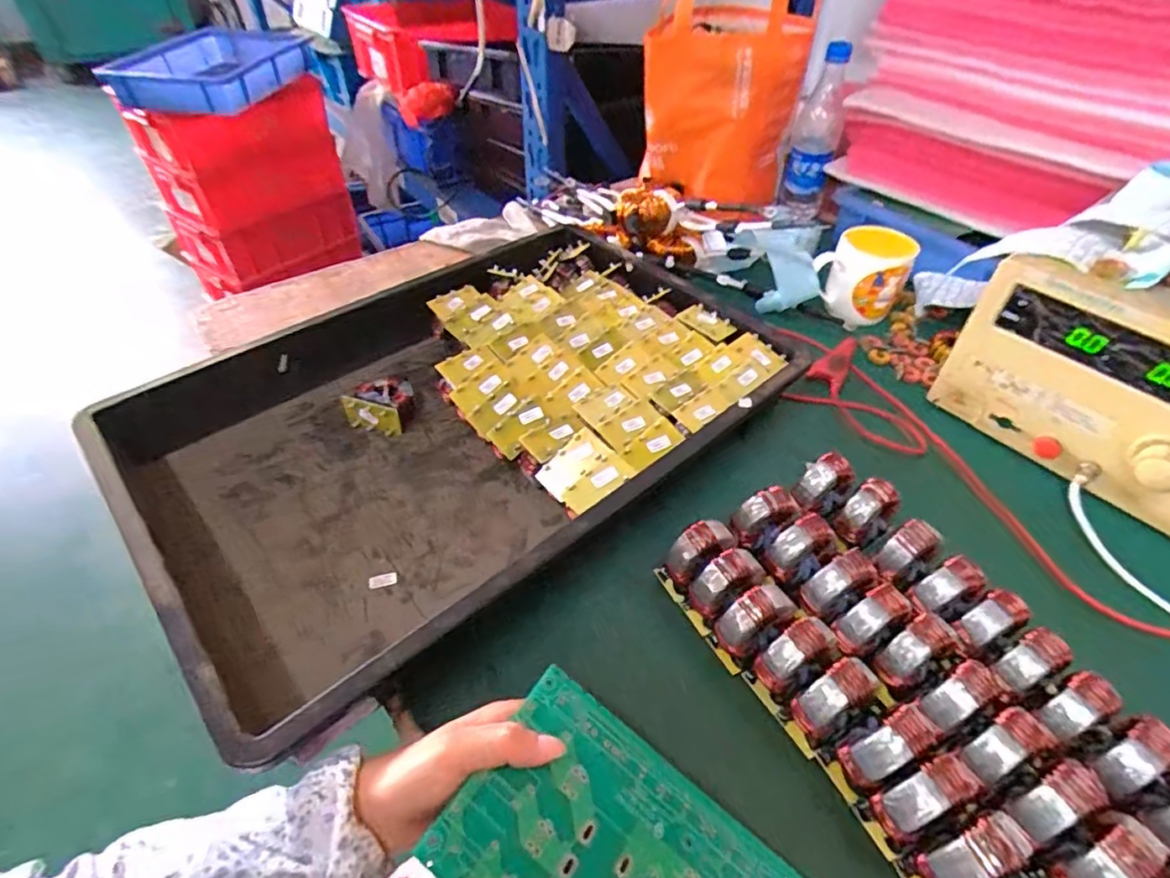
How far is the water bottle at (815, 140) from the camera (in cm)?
86.6
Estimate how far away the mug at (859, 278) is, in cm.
70.9
